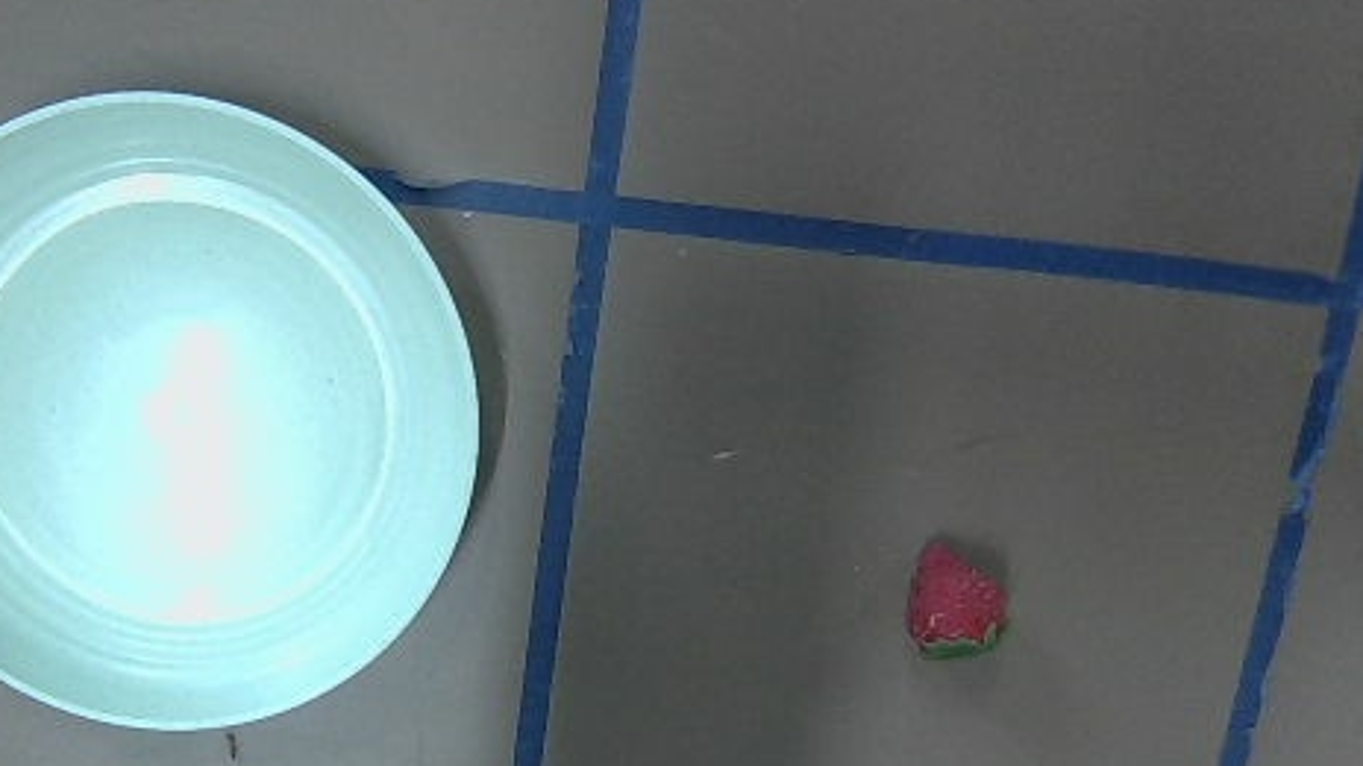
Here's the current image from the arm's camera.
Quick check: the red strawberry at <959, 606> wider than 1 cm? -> yes
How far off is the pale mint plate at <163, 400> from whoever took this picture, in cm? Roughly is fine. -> approximately 44 cm
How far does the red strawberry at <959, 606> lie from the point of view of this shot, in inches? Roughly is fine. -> approximately 17 in
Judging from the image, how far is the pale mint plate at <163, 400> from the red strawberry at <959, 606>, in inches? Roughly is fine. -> approximately 10 in
